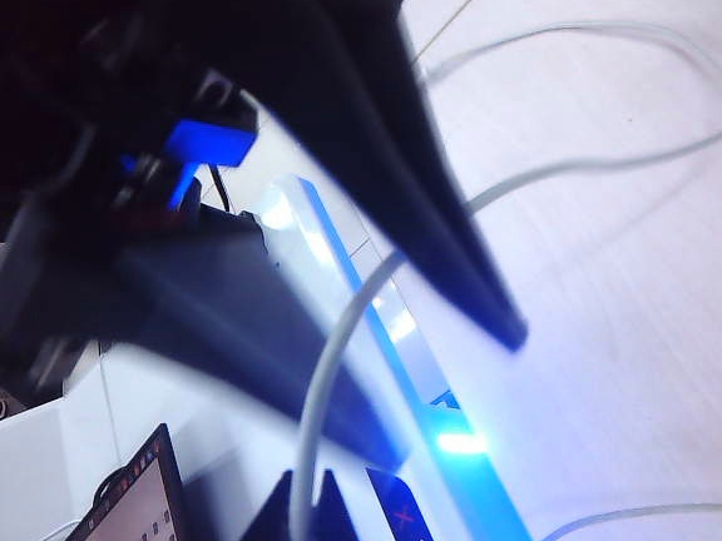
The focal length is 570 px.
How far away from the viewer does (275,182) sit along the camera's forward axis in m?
0.539

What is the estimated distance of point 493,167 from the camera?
15.04 inches

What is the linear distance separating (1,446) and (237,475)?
0.442 m

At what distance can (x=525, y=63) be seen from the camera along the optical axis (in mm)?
379

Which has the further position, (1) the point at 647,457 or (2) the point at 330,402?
(1) the point at 647,457

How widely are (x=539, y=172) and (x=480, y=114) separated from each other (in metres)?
0.066

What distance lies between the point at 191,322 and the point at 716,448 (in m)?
0.277

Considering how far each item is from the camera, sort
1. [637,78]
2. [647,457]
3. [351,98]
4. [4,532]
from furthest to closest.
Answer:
[4,532] > [637,78] > [647,457] > [351,98]

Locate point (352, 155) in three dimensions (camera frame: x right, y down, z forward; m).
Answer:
(-0.001, -0.019, 0.094)

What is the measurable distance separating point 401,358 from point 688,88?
244mm

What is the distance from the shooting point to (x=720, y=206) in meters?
0.292

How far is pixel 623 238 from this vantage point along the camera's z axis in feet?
1.050

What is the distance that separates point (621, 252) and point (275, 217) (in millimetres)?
311

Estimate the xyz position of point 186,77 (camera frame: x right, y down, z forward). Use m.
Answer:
(-0.035, -0.038, 0.113)

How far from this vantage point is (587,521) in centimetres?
30.9

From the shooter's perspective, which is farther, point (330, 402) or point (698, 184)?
point (698, 184)

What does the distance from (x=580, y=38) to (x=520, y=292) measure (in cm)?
16.5

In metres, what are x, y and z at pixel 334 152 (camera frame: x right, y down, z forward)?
(-0.005, -0.020, 0.095)

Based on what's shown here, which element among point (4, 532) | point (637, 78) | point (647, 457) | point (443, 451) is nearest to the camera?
point (647, 457)

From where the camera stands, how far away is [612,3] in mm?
348

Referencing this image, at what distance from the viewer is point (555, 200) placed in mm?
350

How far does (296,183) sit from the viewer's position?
51.7cm

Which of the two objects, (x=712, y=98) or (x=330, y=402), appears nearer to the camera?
(x=330, y=402)
